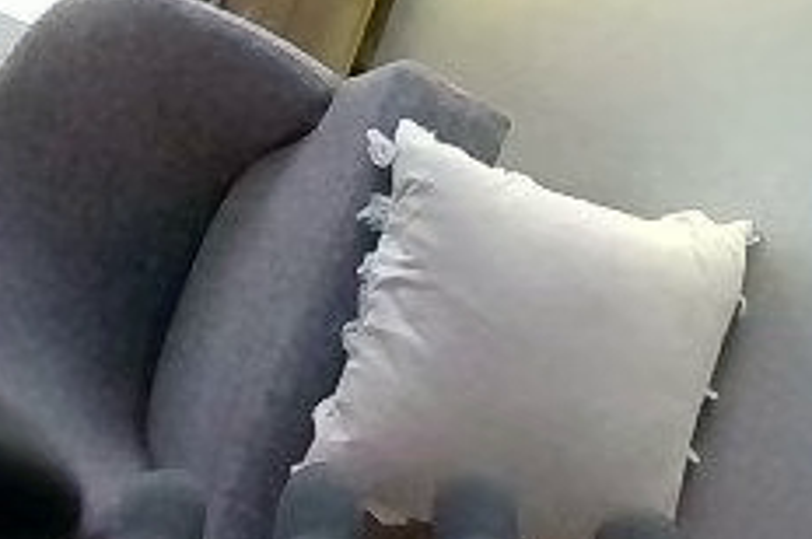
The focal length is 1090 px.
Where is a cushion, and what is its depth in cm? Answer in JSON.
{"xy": [533, 341], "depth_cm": 108.1}
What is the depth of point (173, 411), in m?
1.40
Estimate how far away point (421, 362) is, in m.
1.08
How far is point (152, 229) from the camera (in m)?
1.71
